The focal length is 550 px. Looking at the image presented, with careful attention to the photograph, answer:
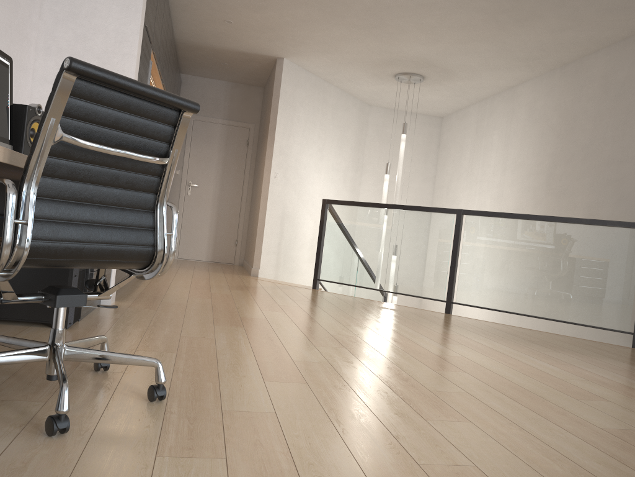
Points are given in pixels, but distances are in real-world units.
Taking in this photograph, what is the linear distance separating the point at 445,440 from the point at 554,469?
32 centimetres

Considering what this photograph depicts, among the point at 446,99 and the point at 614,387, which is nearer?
the point at 614,387

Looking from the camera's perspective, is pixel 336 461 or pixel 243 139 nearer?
pixel 336 461

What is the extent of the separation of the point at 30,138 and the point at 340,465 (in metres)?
2.24

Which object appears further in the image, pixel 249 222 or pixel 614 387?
pixel 249 222

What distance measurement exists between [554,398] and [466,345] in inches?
44.8

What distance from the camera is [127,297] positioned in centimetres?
395

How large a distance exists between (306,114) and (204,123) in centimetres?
176

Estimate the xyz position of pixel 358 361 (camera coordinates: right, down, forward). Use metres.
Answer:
(0.21, 0.62, 2.78)

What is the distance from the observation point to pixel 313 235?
7660 mm

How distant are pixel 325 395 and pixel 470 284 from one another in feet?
11.0

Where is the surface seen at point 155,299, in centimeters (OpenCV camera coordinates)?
(-118, 45, 401)

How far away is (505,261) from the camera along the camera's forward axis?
4987 millimetres

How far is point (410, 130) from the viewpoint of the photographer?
877 cm

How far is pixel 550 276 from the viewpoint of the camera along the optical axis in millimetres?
4769

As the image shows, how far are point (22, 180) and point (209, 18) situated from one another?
4.78 metres

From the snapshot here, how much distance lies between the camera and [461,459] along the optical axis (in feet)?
5.36

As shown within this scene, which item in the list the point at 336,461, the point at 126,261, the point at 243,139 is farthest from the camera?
the point at 243,139

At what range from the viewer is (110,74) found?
4.89ft

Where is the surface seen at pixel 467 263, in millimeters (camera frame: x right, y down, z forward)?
(1410, 236, 5177)

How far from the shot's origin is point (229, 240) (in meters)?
8.25

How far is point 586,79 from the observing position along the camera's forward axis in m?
5.49

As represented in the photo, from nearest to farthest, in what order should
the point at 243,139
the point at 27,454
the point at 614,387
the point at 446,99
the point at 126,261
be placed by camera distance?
1. the point at 27,454
2. the point at 126,261
3. the point at 614,387
4. the point at 446,99
5. the point at 243,139
